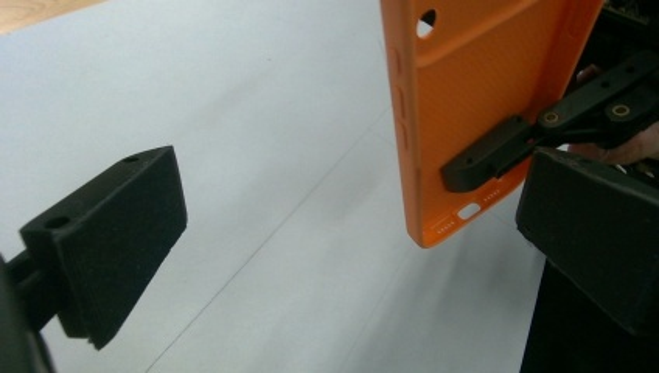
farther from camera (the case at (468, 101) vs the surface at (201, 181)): surface at (201, 181)
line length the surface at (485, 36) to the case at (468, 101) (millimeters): 25
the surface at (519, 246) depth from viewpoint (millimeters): 303
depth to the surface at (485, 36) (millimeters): 110
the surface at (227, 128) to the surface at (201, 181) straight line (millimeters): 59
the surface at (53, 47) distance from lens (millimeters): 299
